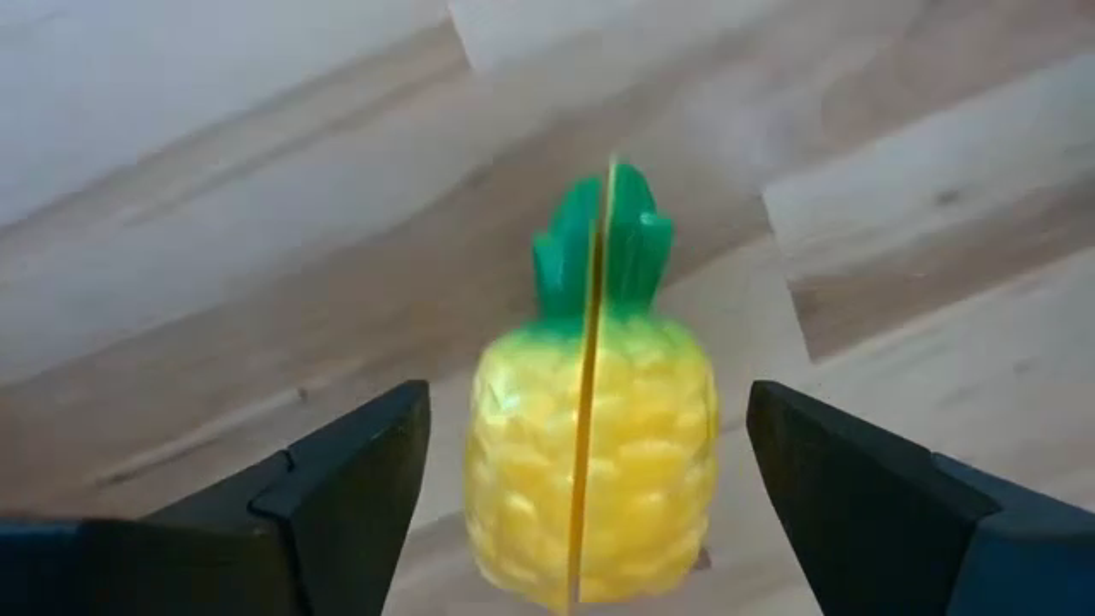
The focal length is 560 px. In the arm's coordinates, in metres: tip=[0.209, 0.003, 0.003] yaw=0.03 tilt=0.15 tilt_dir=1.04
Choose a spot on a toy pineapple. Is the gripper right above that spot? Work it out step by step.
Toy pineapple: at (589, 449)
Spot straight below the gripper: (603, 410)
Gap right in the image ≈ -0.005 m
Gap up in the image ≈ 0.001 m
Image right, in the arm's axes = (cos(yaw), sin(yaw)) = (cos(0.03), sin(0.03)) = (1.000, 0.030)
Image up, in the arm's axes = (-sin(yaw), cos(yaw)) = (-0.030, 1.000)
Move = gap right × image right + gap up × image up = -0.005 × (1.000, 0.030) + 0.001 × (-0.030, 1.000) = (-0.005, 0.001) m
Target = tip + move = (0.209, 0.003) + (-0.005, 0.001) = (0.204, 0.004) m
Distance to move = √((-0.005)² + 0.001²) = 0.005 m
Lined up (within 0.02 m)? 0.005 < 0.02, so yes
